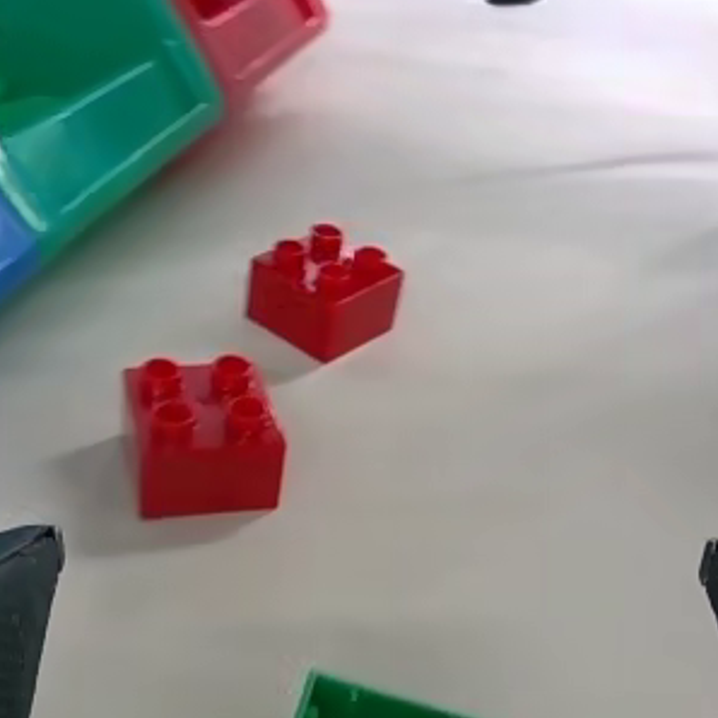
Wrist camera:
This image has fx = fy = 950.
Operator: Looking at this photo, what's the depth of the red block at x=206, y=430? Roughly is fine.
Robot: roughly 207 mm
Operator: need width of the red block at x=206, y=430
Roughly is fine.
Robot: roughly 32 mm
